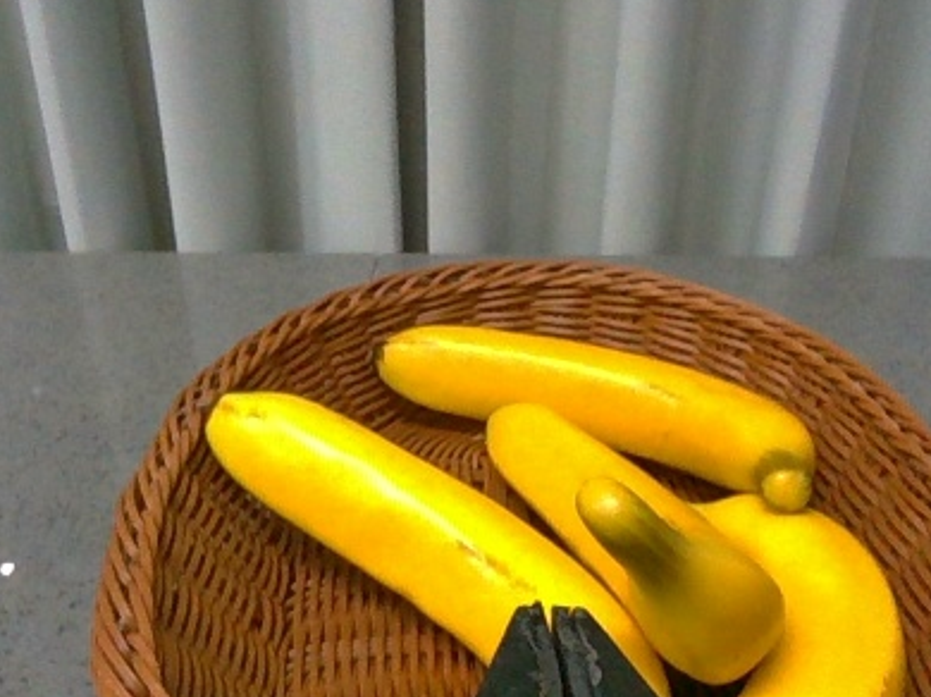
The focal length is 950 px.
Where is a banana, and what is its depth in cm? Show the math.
Location: (383, 509)
Opposite edges: (409, 599), (484, 494)
Size in the image = √((484 − 409)² + (599 − 494)²) = 129 px
Real size ≈ 4.0 cm
Distance from the camera = focal length × real size / size in the image = 950 × 4.0 / 129 = 29.5 cm
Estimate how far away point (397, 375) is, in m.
0.400
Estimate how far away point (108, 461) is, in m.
0.417
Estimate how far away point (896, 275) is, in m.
0.607
